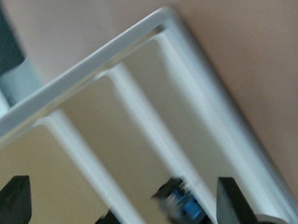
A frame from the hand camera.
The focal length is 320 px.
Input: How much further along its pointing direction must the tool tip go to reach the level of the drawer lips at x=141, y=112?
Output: 5 inches
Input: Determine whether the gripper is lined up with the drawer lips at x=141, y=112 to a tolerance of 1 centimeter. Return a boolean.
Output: false
